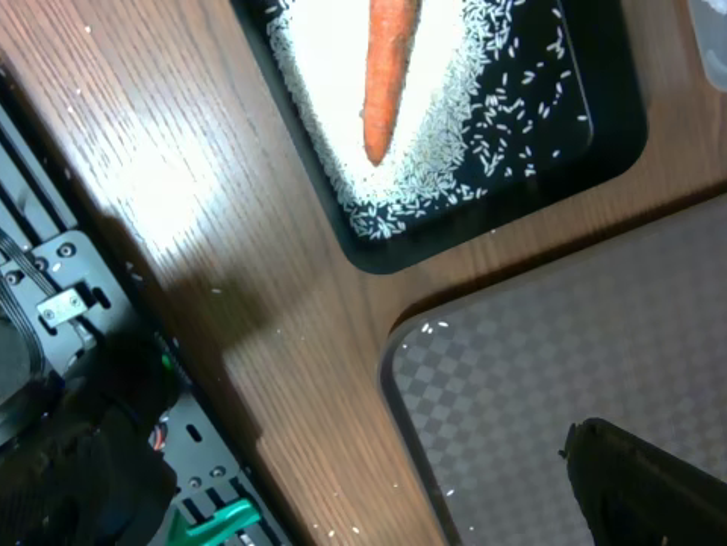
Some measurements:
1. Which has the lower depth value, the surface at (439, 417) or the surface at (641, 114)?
Of the surface at (439, 417) and the surface at (641, 114), the shallower in depth is the surface at (641, 114).
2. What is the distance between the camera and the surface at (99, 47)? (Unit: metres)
The range from the camera to the surface at (99, 47) is 0.278 m.
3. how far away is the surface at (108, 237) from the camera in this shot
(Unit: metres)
The depth of the surface at (108, 237) is 0.311 m.
